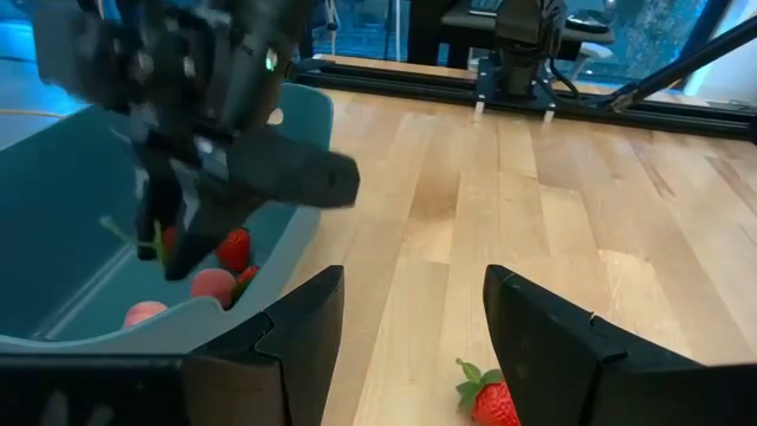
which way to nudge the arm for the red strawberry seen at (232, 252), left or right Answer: Left.
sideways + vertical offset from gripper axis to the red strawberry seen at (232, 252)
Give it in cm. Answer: Left: 13.7 cm, then down: 8.3 cm.
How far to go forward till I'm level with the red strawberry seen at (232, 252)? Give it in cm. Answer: About 19.6 cm.
